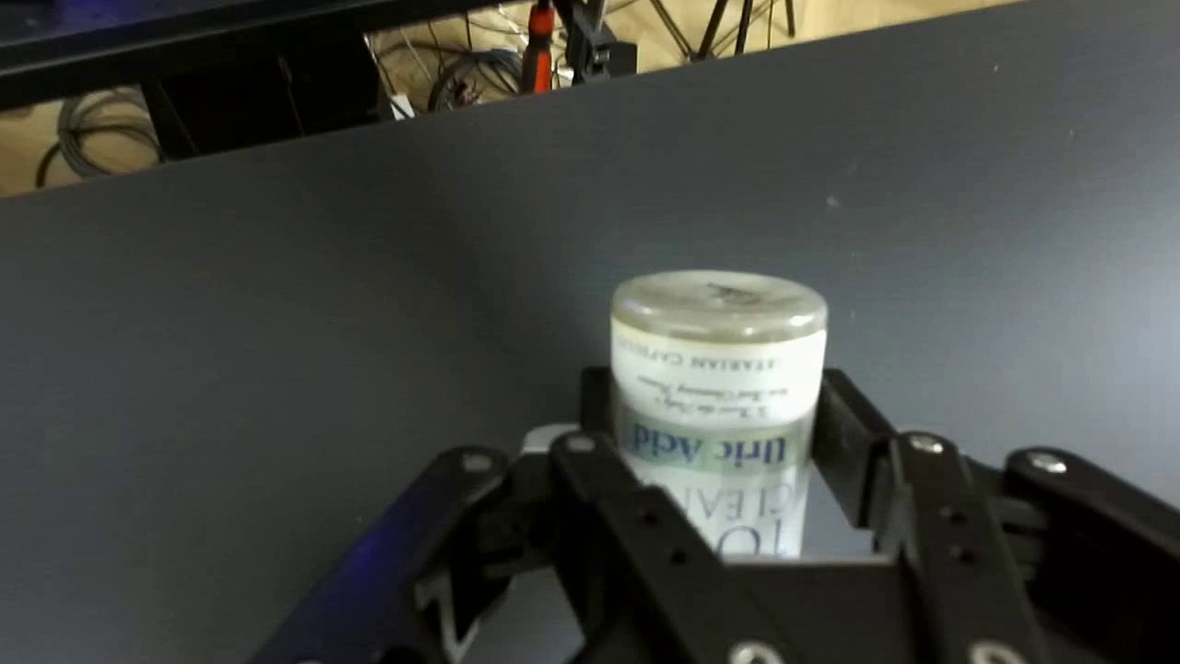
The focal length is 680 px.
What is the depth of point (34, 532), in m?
0.256
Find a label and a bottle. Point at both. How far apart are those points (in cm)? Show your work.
Label: at (711, 385), depth ≈ 14.0 cm
Bottle: at (719, 333), depth ≈ 13.7 cm
Gap across the image ≈ 1.1 cm
Depth gap = 14.0 − 13.7 = 0.3 cm
Straight-line distance = √(gap across the image² + depth gap²) = √(1.1² + 0.3²) = 1.1 cm
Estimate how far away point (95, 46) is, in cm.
35.6
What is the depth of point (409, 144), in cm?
36.1
